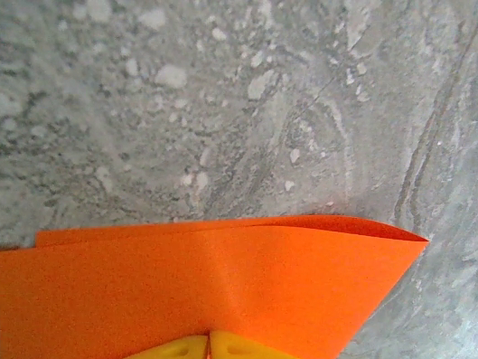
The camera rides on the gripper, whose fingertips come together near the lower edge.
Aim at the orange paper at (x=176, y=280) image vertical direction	Up.
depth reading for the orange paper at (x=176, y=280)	0.071 meters.
